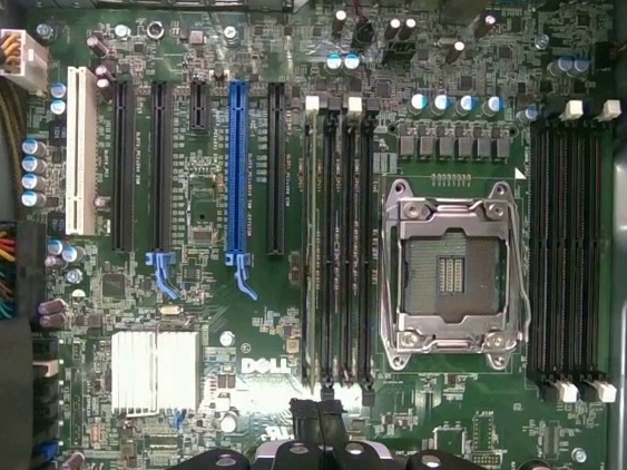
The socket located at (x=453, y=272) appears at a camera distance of 24.1 cm.
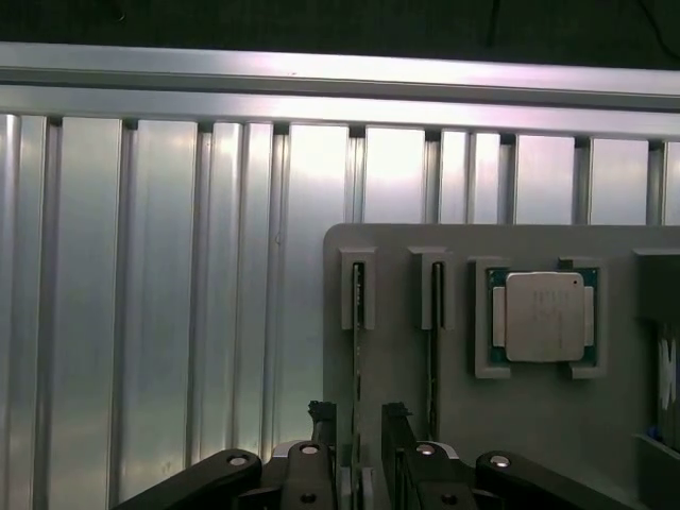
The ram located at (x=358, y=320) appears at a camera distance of 19.3 cm.
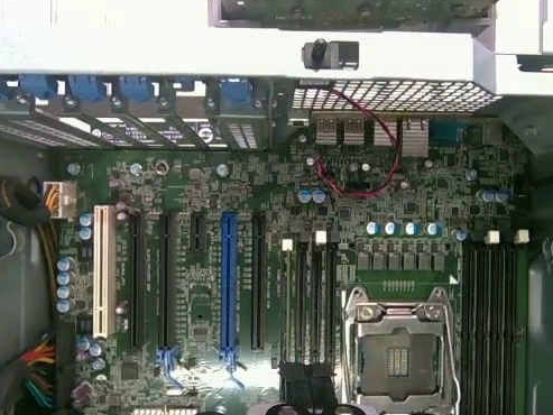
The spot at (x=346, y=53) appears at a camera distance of 15.3 cm.
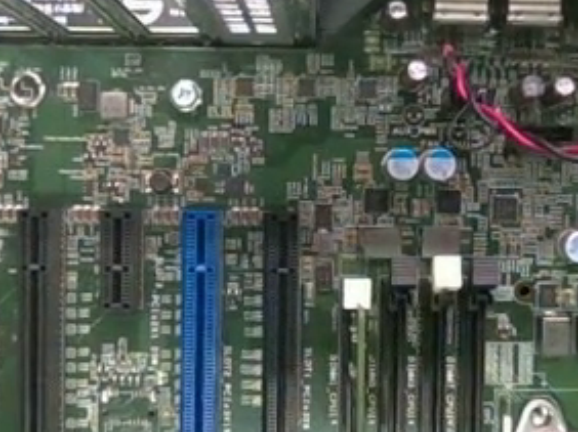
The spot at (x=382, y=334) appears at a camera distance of 20.9 cm.
